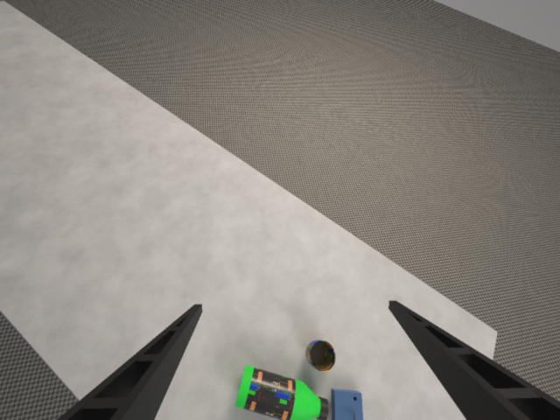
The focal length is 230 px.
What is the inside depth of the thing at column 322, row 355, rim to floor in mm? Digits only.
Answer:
41
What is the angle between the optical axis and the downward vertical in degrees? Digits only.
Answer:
29
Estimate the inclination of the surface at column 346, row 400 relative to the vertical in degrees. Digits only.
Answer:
90
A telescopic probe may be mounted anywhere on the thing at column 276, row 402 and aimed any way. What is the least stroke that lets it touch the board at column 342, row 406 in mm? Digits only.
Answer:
17
